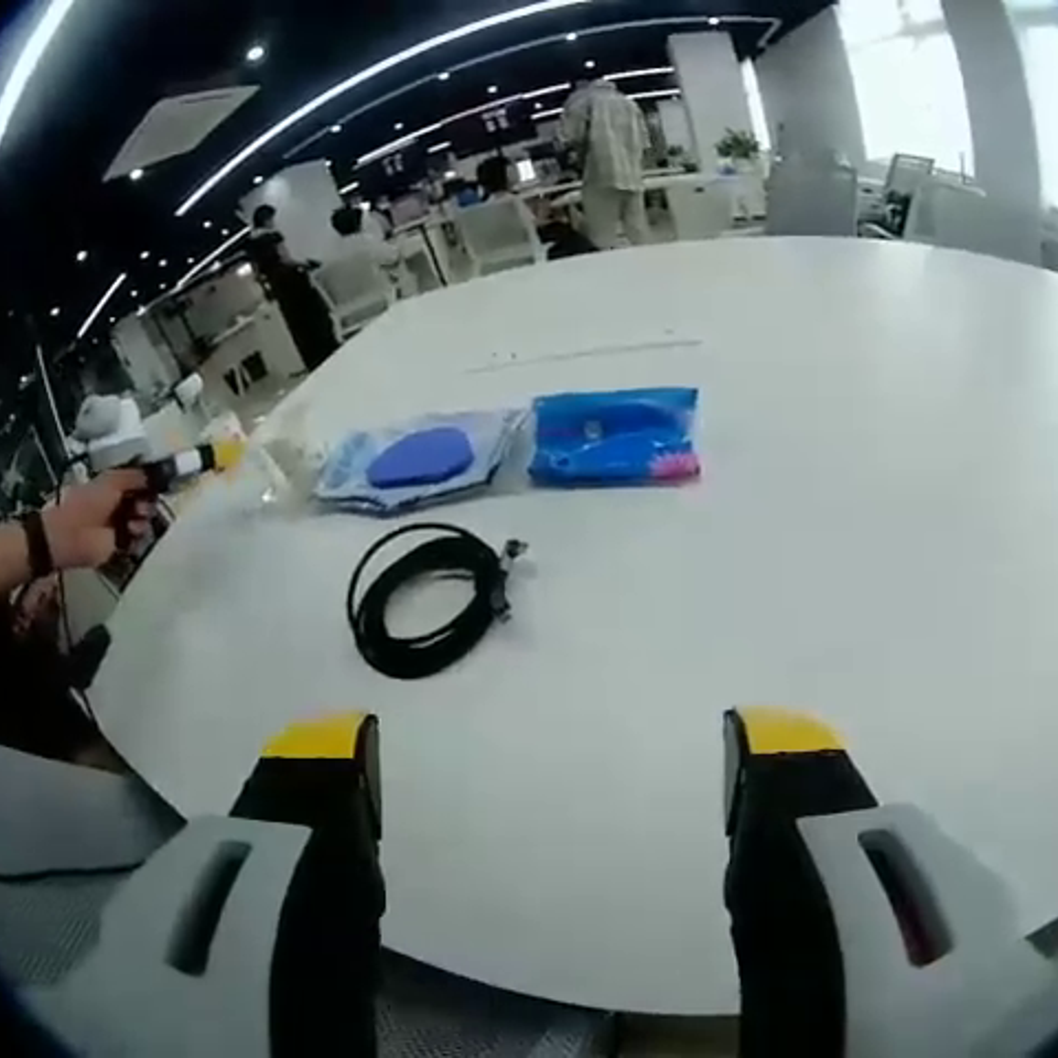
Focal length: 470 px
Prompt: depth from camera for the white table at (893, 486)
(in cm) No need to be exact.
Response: 26 cm

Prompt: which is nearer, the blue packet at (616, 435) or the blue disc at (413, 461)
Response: the blue packet

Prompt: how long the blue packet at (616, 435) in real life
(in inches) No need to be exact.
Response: 5 in

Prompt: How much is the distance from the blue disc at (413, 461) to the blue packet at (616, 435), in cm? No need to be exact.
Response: 19 cm

